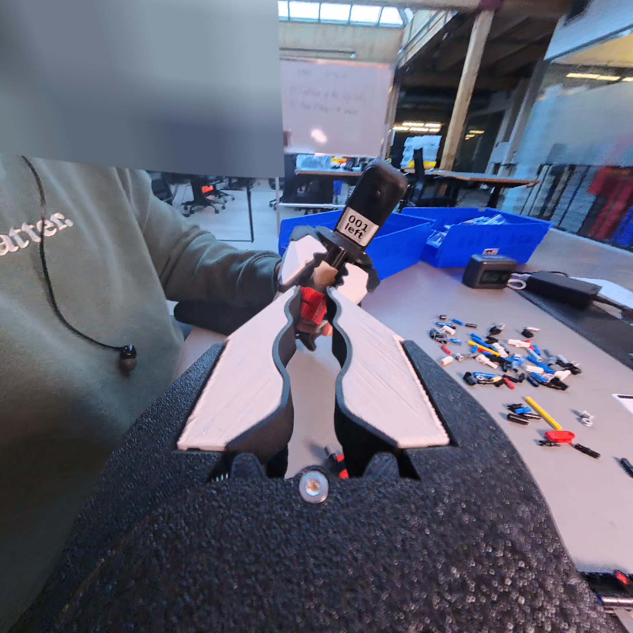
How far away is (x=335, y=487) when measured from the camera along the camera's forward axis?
0.052m

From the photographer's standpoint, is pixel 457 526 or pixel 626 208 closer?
pixel 457 526

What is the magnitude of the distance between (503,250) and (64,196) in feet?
2.572

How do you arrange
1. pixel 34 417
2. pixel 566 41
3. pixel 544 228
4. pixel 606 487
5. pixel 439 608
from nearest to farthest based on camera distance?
pixel 439 608, pixel 34 417, pixel 606 487, pixel 544 228, pixel 566 41

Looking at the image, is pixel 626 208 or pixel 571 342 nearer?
pixel 571 342

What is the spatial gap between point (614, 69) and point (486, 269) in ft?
19.788

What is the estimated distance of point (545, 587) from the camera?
41mm

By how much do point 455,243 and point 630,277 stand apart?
3.439 m

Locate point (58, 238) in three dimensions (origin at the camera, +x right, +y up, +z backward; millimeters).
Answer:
(-185, 56, -191)

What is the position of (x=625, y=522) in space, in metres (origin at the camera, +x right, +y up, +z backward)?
(0.223, -0.149, -0.192)

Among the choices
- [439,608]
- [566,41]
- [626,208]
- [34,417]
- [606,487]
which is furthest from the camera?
[566,41]

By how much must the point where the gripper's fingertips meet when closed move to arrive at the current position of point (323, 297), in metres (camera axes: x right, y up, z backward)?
(0.004, -0.003, -0.004)

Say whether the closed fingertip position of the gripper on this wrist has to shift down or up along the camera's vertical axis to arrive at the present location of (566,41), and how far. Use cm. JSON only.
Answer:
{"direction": "up", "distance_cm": 396.9}

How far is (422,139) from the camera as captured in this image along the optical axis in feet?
16.047

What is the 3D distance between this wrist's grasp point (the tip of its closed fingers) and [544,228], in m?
0.743

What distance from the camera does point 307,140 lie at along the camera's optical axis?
2.238 meters

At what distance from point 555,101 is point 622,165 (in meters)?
1.744

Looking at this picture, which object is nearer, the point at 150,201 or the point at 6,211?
the point at 6,211

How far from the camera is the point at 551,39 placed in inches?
160.28

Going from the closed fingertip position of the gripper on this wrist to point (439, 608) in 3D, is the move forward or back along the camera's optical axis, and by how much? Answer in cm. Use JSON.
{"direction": "back", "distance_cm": 11.4}

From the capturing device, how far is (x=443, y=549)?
0.044 meters

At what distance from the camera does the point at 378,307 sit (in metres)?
0.458

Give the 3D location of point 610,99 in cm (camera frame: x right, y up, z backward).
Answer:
(394.5, 291.0, -356.5)

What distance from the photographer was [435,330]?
1.282 ft

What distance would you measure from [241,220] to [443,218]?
361.9cm

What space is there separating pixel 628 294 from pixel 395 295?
27.04 inches

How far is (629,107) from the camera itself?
3361 mm
